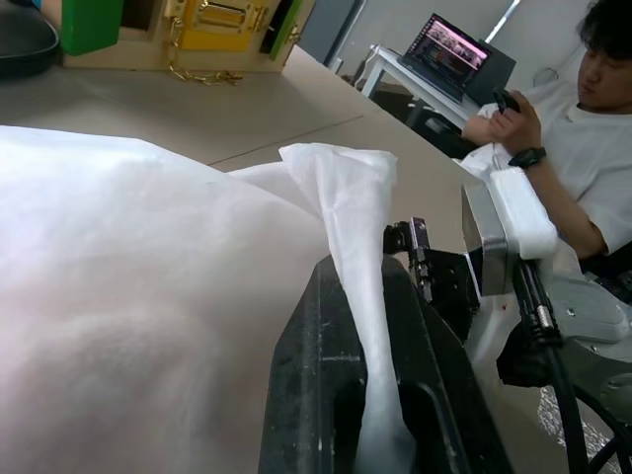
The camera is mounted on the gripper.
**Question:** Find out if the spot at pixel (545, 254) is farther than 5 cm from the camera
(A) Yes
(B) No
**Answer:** (A)

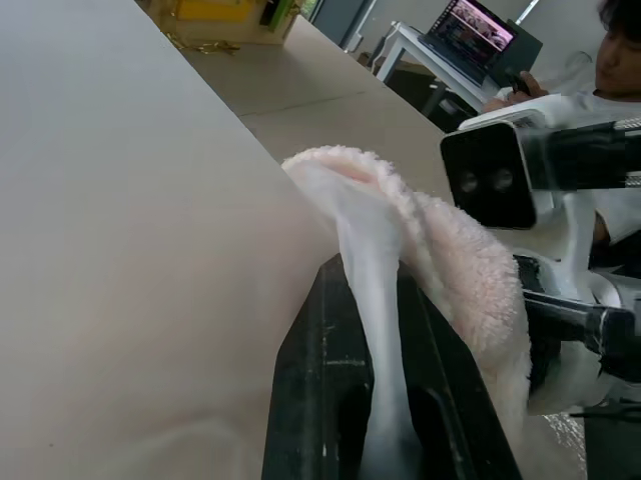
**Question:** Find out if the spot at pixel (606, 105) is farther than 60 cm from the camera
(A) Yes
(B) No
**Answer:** (A)

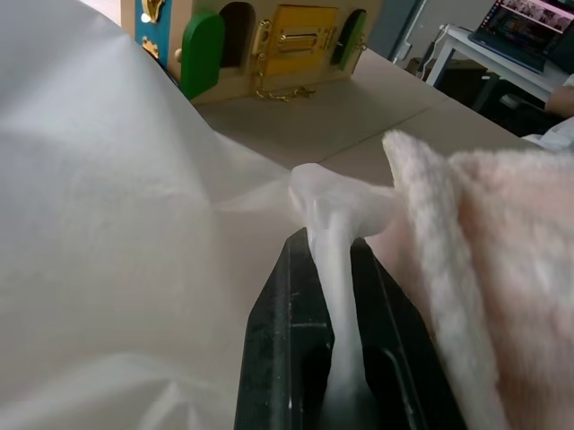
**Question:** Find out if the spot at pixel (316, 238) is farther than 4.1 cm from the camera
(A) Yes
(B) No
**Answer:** (A)

